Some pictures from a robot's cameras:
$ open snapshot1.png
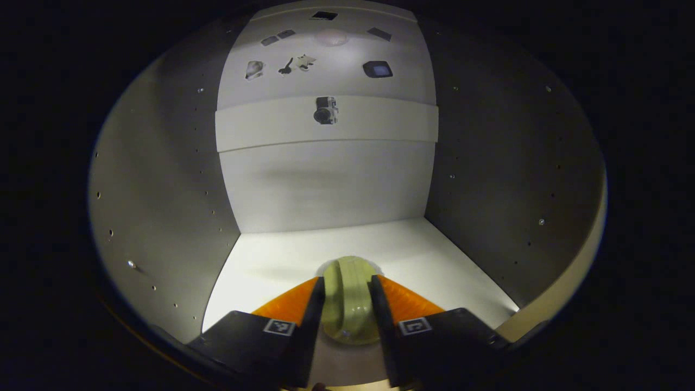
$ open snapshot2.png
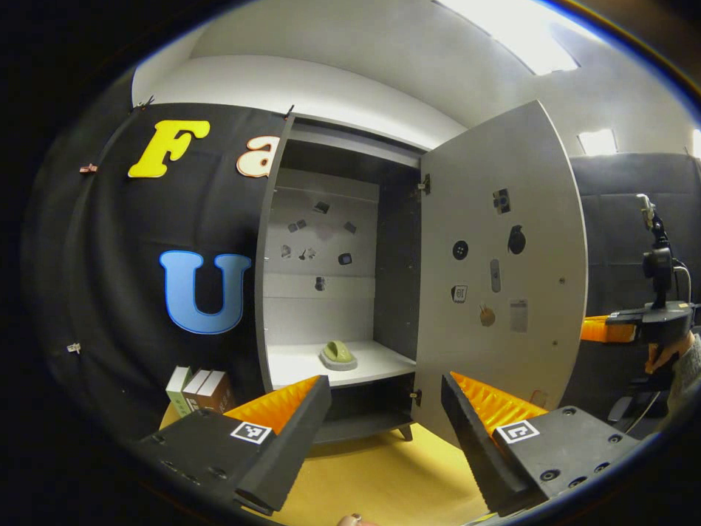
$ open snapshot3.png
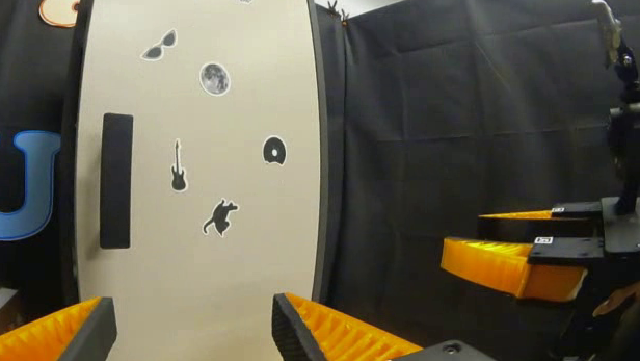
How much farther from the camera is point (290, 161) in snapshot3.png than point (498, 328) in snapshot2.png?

173 mm

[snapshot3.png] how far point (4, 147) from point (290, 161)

about 673 mm

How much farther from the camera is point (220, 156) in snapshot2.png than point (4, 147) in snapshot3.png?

247 mm

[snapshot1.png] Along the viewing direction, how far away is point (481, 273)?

about 172 mm

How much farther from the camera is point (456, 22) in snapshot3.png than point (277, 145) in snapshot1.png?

893 mm

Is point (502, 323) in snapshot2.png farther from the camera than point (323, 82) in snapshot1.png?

yes

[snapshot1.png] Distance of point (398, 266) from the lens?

about 215 mm

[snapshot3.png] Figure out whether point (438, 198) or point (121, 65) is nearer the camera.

point (121, 65)

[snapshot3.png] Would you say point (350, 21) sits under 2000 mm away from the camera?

yes

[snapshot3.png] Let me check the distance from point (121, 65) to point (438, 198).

about 1104 mm

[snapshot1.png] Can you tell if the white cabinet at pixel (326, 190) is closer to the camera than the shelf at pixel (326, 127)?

no

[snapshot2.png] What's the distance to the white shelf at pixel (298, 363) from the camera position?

about 519 mm

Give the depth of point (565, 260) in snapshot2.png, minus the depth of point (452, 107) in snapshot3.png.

-935 mm

